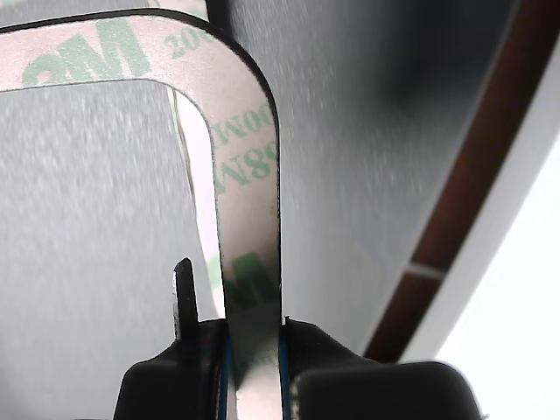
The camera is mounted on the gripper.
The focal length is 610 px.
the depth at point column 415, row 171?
17.2cm
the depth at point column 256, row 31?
14.8cm
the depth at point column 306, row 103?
16.0cm
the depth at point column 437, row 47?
15.0cm
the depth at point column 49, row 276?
19.4cm
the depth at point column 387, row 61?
15.2cm
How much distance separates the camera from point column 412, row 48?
15.0cm
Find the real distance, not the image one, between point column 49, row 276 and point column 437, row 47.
14.6cm
